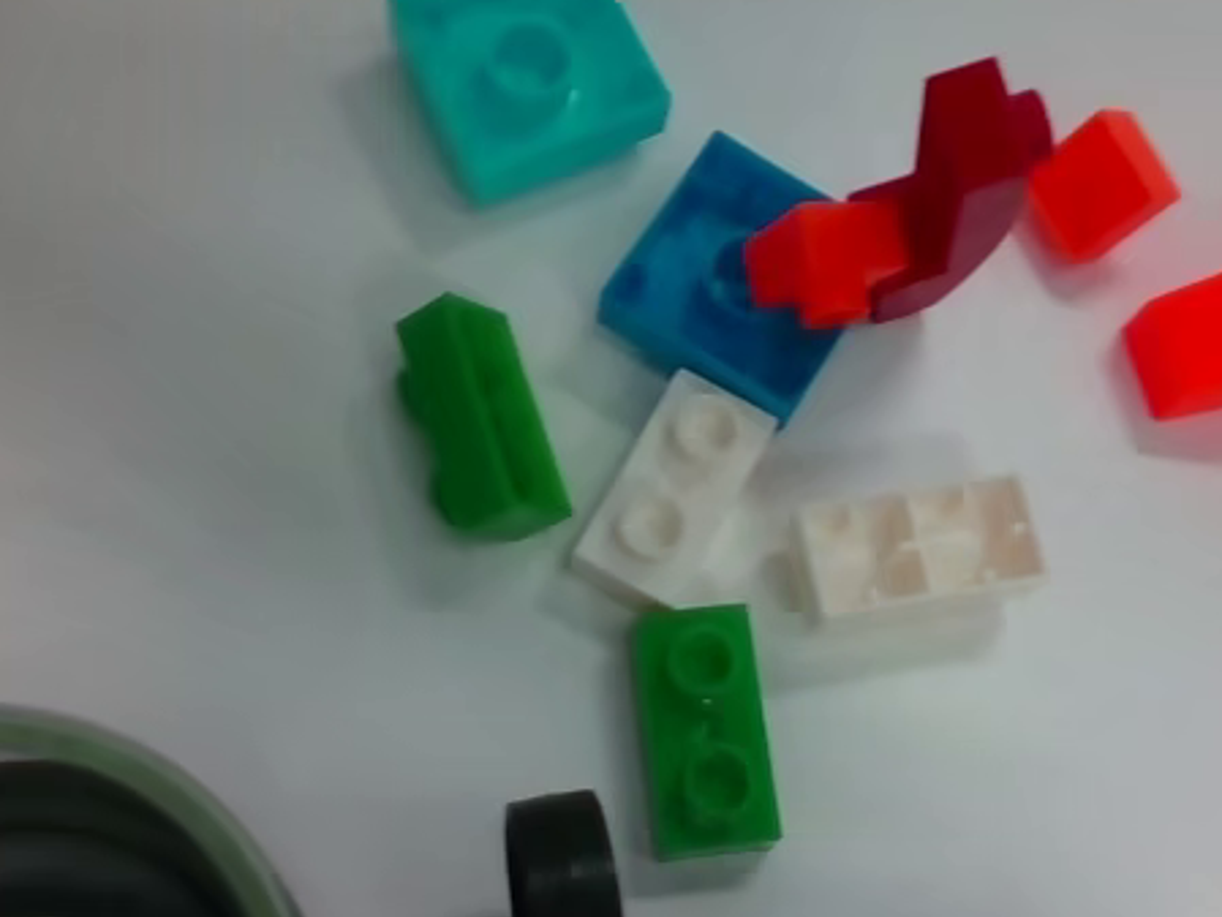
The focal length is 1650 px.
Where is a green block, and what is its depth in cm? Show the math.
Pixel: (698, 678)
Endpoints: (689, 610), (719, 853)
Size in the image = sqrt((719 - 689)^2 + (853 - 610)^2) = 245 px
True size: about 3.1 cm
Depth = focal length * true size / size in the image = 1650 * 3.1 / 245 = 20.9 cm
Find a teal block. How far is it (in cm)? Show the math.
Pixel: (540, 85)
Endpoints: (423, 107), (630, 23)
Size in the image = sqrt((630 - 423)^2 + (107 - 23)^2) = 223 px
True size: about 3.3 cm
Depth = focal length * true size / size in the image = 1650 * 3.3 / 223 = 24.4 cm
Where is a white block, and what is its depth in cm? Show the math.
Pixel: (665, 507)
Endpoints: (621, 595), (725, 392)
Size in the image = sqrt((725 - 621)^2 + (595 - 392)^2) = 228 px
True size: about 3.2 cm
Depth = focal length * true size / size in the image = 1650 * 3.2 / 228 = 23.2 cm
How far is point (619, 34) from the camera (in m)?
0.243
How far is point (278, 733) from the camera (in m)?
0.217
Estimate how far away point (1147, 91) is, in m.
0.260
